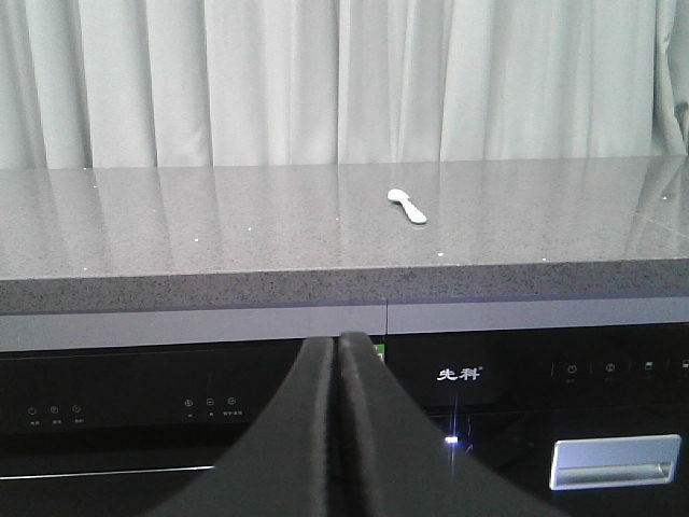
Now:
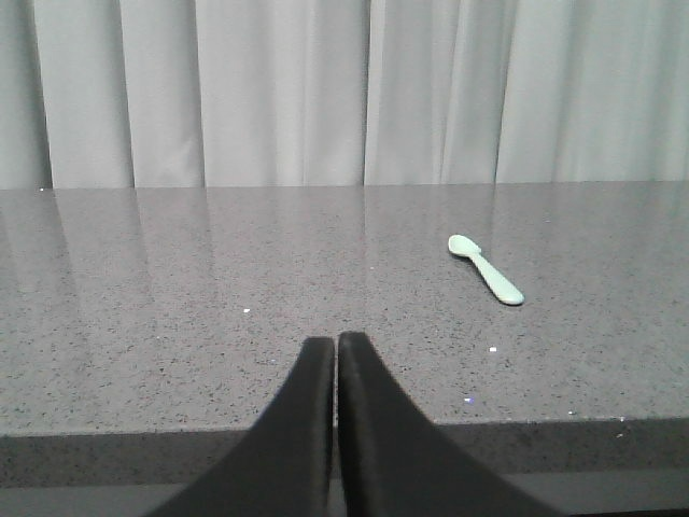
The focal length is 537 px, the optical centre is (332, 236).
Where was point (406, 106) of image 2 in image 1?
[368, 102]
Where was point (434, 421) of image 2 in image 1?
[354, 267]
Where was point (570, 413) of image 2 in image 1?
[430, 263]
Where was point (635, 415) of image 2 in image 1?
[466, 263]
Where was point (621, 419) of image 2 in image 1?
[458, 265]
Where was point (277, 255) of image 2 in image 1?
[269, 204]
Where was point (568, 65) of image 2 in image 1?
[492, 70]
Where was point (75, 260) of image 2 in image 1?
[129, 207]
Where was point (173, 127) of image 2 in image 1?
[188, 120]
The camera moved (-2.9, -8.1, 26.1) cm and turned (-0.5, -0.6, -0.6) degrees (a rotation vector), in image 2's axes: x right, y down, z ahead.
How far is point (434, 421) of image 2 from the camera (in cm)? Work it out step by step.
In image 1: (354, 267)
Lens distortion: small
Corrected for the turn = (354, 267) rotated by (0.5, 0.6, 0.6) degrees = (359, 263)
Disparity in y = 263 - 421 = -158 px
Pixels from centre = 263 - 236 = 27 px
Depth = (focal length × move down - pixels from centre × move ahead) / disparity = (537 × (-8.1) - 27 × 26.1) / (-158) = (-4349.7 - 704.7) / (-158) = -5054.4 / (-158) = 32.0 cm
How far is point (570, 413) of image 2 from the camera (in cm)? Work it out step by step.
In image 1: (430, 263)
Lens distortion: small
Corrected for the turn = (430, 263) rotated by (0.5, 0.6, 0.6) degrees = (436, 259)
Disparity in y = 259 - 413 = -154 px
Pixels from centre = 259 - 236 = 23 px
Depth = (focal length × move down - pixels from centre × move ahead) / disparity = (537 × (-8.1) - 23 × 26.1) / (-154) = (-4349.7 - 600.3) / (-154) = -4950 / (-154) = 32.1 cm
